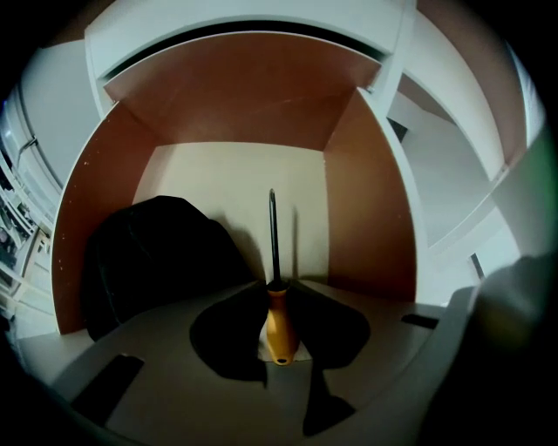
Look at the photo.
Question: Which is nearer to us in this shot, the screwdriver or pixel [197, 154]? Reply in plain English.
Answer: From the camera's viewpoint, the closer of the screwdriver and pixel [197, 154] is the screwdriver.

